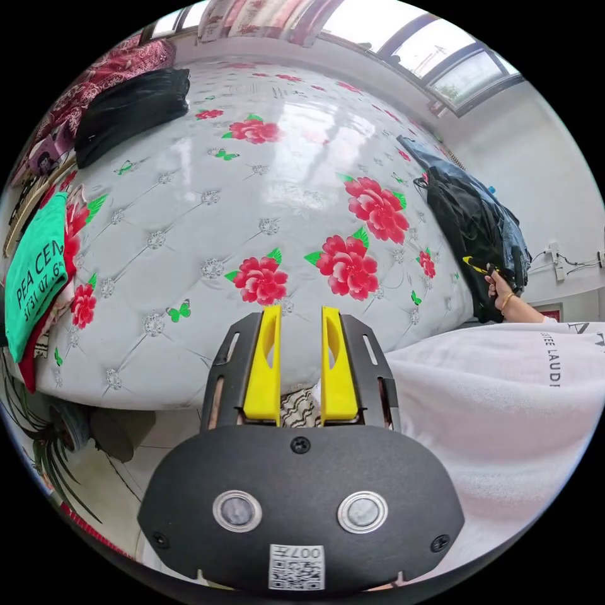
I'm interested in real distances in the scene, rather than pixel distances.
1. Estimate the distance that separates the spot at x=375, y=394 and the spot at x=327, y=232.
26 cm
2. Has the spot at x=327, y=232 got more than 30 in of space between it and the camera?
No
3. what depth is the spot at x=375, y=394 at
7 cm
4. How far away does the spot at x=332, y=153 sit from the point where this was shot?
31 cm
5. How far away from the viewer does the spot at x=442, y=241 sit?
41 cm
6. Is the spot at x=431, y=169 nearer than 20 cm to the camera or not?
No
